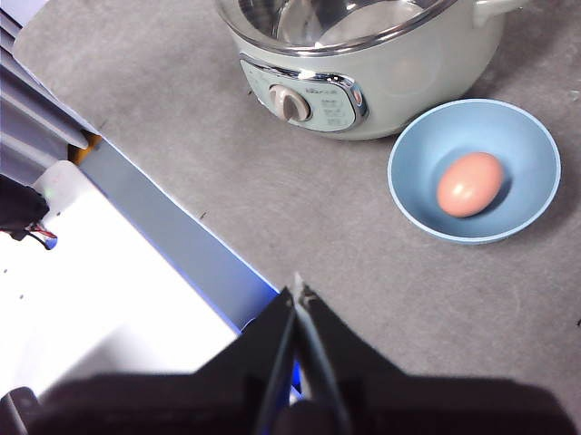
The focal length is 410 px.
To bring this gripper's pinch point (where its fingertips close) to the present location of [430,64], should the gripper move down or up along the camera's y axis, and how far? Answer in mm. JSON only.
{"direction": "up", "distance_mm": 141}

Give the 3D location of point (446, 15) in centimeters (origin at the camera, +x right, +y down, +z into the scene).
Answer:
(10.1, -13.7, 28.0)

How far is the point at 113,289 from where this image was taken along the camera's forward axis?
450mm

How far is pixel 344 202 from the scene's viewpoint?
395 millimetres

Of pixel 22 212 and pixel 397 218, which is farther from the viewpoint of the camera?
pixel 22 212

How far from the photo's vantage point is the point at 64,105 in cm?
58.6

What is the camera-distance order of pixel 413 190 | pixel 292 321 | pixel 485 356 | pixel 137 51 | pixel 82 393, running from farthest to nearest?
pixel 137 51, pixel 413 190, pixel 485 356, pixel 292 321, pixel 82 393

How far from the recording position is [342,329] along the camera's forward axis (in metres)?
0.099

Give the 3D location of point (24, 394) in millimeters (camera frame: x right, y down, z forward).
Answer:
(-276, 181, 412)

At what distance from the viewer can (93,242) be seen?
19.03 inches

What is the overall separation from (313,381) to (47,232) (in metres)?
0.515

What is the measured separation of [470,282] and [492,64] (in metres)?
0.216

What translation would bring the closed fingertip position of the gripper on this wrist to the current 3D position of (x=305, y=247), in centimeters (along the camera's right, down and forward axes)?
(0.8, 0.5, 25.8)

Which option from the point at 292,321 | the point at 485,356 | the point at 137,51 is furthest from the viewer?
the point at 137,51

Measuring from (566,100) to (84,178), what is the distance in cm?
53.8

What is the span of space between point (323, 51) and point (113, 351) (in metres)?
0.354

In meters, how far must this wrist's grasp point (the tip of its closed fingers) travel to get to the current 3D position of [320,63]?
0.215

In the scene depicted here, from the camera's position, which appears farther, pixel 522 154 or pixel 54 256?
pixel 54 256

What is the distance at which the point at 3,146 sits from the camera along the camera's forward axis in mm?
1364

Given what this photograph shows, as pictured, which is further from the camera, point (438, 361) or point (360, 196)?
point (360, 196)

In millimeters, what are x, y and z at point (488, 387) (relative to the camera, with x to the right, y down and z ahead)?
(26, 24, 57)

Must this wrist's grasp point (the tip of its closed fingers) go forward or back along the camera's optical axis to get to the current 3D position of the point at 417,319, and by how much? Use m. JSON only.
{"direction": "forward", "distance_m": 0.203}

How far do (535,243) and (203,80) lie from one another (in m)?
0.407

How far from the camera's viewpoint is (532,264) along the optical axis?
12.79 inches

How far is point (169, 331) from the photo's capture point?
412mm

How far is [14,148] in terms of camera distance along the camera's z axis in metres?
1.400

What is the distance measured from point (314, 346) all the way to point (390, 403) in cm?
4.3
